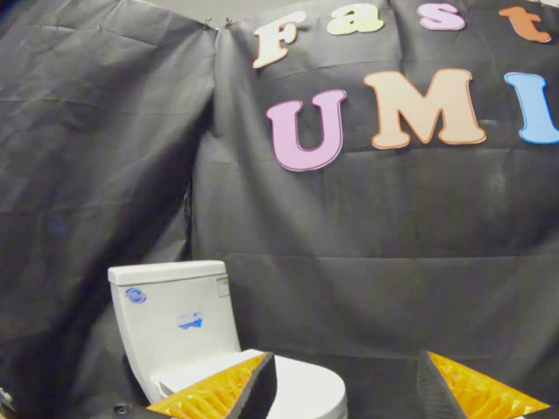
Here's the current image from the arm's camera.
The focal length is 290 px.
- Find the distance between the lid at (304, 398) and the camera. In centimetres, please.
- 45.2 cm.
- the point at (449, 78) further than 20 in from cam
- yes
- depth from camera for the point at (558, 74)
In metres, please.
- 0.505 m or so.
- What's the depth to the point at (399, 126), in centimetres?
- 76.6 cm, roughly.
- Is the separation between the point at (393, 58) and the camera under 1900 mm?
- yes
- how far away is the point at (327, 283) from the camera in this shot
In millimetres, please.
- The camera is 857 mm from the point at (327, 283).
